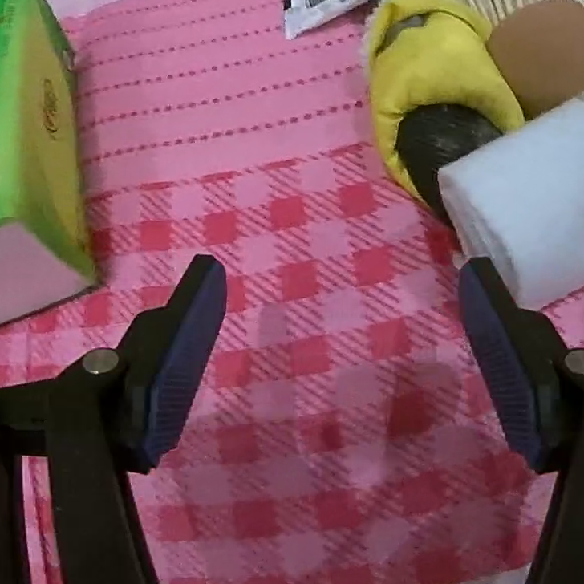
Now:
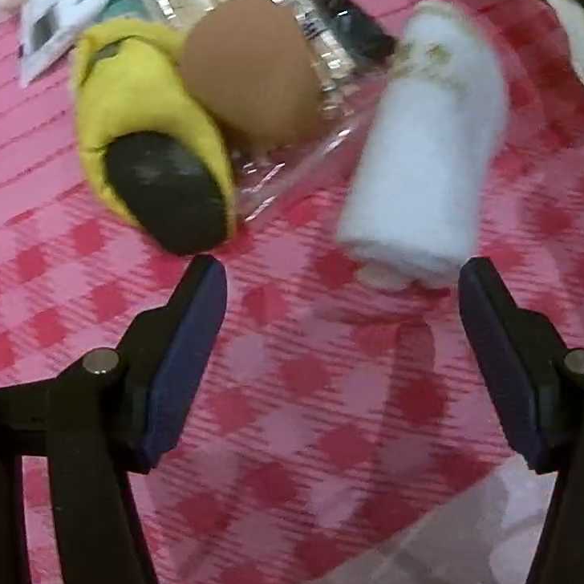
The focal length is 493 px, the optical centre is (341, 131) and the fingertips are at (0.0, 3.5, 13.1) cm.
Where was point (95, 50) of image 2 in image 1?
[397, 17]
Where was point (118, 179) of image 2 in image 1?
[407, 147]
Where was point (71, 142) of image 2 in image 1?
[350, 102]
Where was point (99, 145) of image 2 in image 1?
[398, 110]
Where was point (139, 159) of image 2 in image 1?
[441, 130]
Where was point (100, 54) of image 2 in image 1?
[404, 22]
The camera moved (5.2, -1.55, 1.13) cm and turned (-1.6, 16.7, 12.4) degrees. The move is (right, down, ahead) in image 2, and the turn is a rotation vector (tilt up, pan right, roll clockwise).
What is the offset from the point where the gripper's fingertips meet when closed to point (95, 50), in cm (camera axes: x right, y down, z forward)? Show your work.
Match in image 1: (397, 17)
Lens distortion: too large to triangulate
Depth: about 15.8 cm
Right of the camera: about -8.7 cm
Down from the camera: about -2.9 cm
From the fingertips = (right, down, depth) - fingertips = (-8.7, -2.9, 15.8) - (0.0, 3.5, 13.1) = (-8.7, -6.4, 2.7) cm
Between the fingers? no
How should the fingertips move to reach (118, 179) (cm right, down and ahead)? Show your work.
Match in image 1: (407, 147)
Lens distortion: too large to triangulate
Depth: about 15.0 cm
Right of the camera: about -7.3 cm
Down from the camera: about 1.6 cm
From the fingertips = (right, down, depth) - fingertips = (-7.3, 1.6, 15.0) - (0.0, 3.5, 13.1) = (-7.3, -1.9, 1.9) cm
Between the fingers? no
